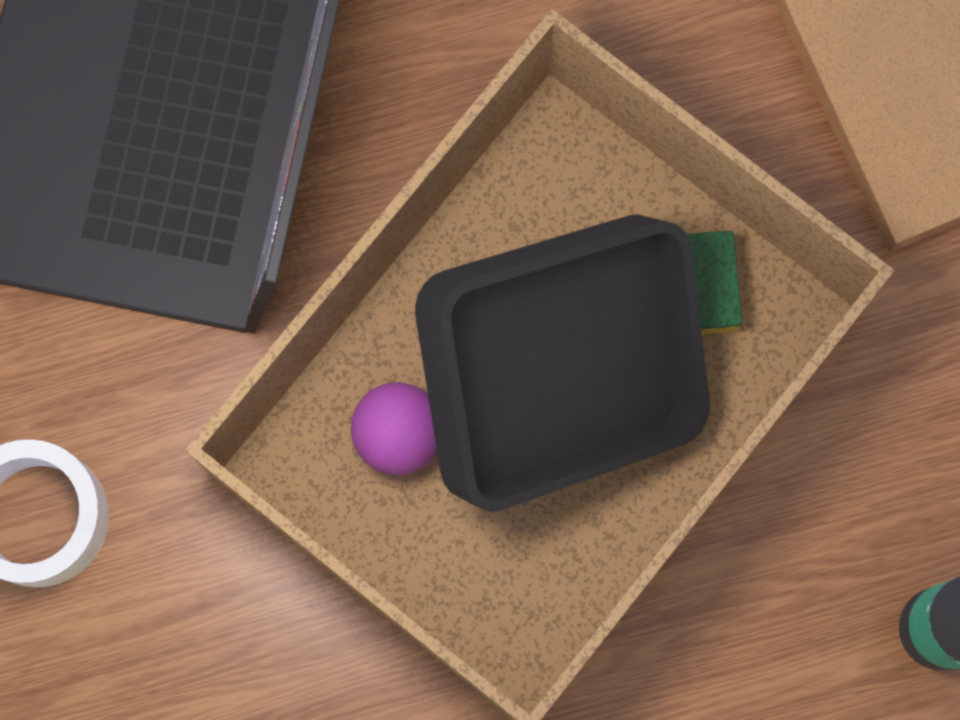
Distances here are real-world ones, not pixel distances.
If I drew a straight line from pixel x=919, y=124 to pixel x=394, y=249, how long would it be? approx. 0.40 metres
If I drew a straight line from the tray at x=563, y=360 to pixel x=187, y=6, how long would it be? approx. 0.40 metres
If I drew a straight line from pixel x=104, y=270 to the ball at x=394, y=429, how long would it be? approx. 0.26 metres
